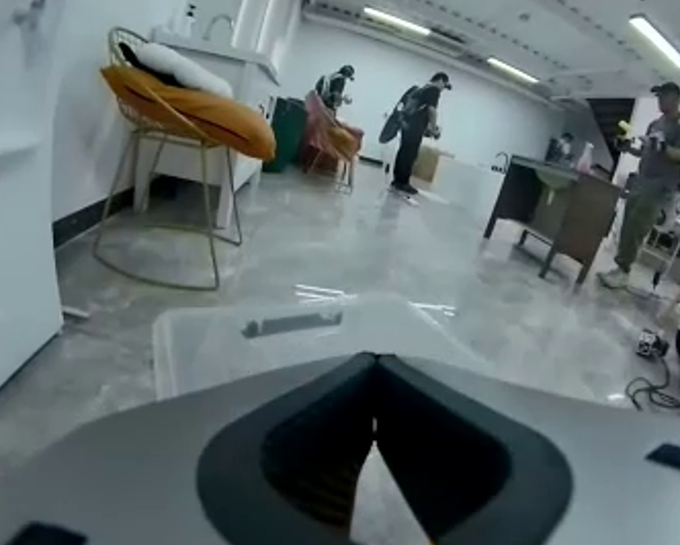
How far does the camera sit from the spot at 488,230 (metres)?
=> 2.5 metres
please estimate depth for the spot at 244,359
Measure in metres.
=> 0.5 metres
Could you estimate how far the spot at 584,54 is from the camera (metres)?
=> 3.1 metres
Quick sanity check: the spot at 373,277 more than 0.8 metres out from the camera?
=> yes
